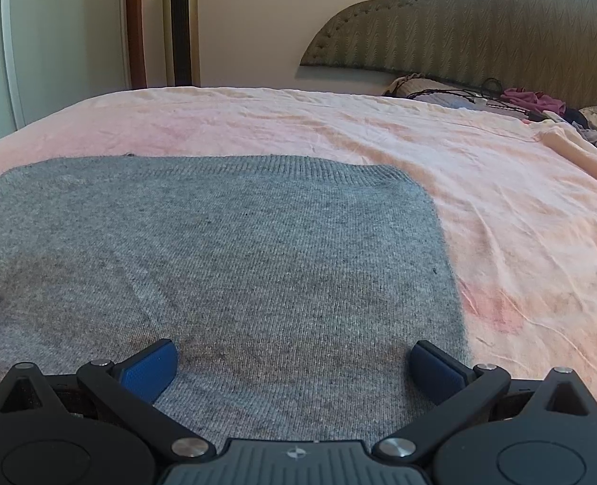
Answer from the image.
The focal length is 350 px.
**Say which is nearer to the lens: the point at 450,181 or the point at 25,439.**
point at 25,439

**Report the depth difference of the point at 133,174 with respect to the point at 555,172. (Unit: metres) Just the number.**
-0.10

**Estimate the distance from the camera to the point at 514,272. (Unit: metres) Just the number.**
0.19

